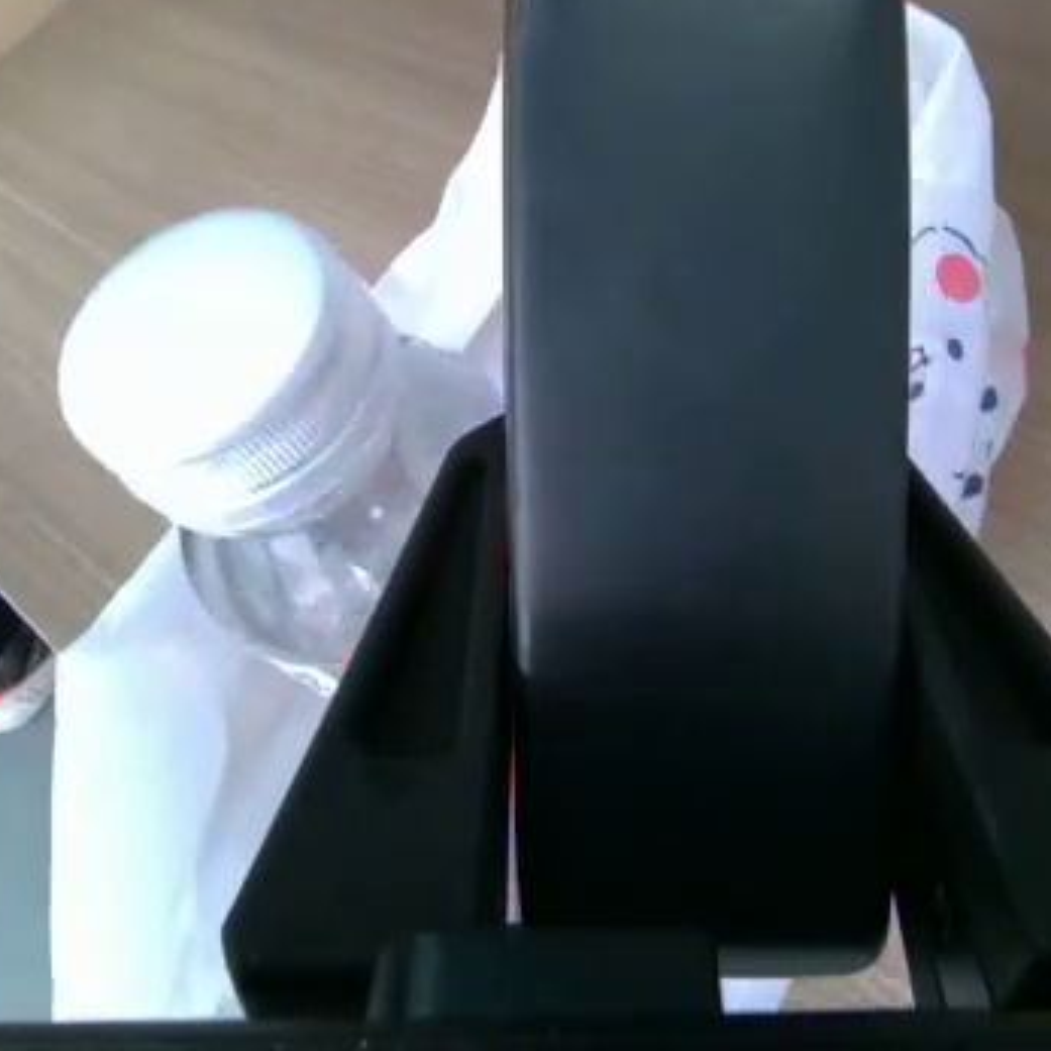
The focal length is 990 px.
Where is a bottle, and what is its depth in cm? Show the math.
Pixel: (271, 416)
Edge pixels: (179, 528), (373, 303)
Apparent size = sqrt((373 - 179)^2 + (528 - 303)^2) = 297 px
Real size: about 3.7 cm
Depth = focal length * real size / apparent size = 990 * 3.7 / 297 = 12.3 cm
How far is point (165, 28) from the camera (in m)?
0.54
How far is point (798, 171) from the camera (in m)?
0.08
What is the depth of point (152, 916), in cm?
21.1
